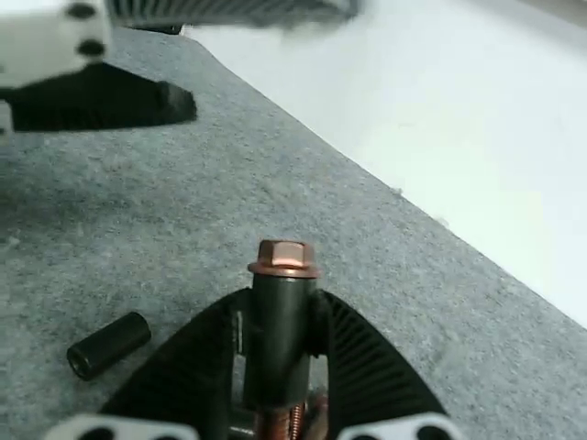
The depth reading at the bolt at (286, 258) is 120 millimetres.
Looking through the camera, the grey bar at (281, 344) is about 115 millimetres away.
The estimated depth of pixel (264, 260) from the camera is 121 millimetres.
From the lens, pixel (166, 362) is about 90 millimetres away.
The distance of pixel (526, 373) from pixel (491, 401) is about 58 millimetres.
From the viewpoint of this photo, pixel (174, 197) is 323 millimetres away.
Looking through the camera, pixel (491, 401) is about 273 millimetres away.
